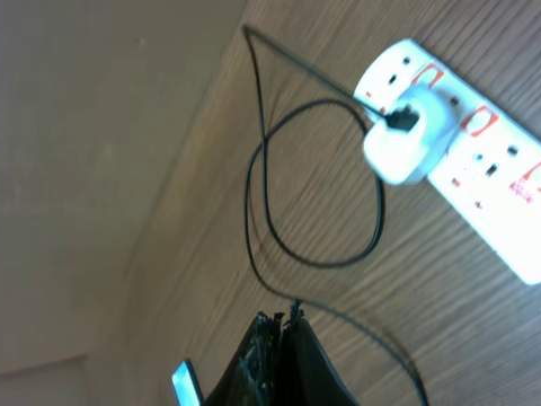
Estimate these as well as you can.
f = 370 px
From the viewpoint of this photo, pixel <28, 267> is 28.8 inches away.
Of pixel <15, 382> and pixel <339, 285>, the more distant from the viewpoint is pixel <15, 382>.
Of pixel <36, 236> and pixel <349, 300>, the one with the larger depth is pixel <36, 236>.
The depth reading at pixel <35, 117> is 19.7 inches.
